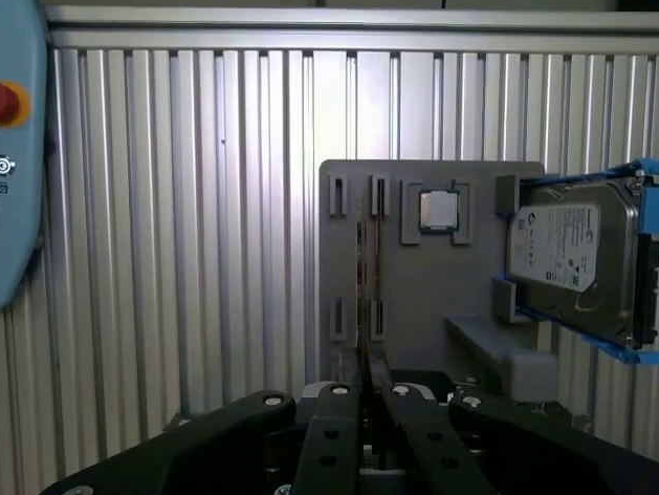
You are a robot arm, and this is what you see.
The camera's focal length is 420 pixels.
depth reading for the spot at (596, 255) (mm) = 259
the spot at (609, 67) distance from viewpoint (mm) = 379
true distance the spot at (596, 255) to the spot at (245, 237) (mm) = 274
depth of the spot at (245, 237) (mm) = 379
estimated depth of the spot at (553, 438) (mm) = 94
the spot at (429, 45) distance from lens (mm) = 369
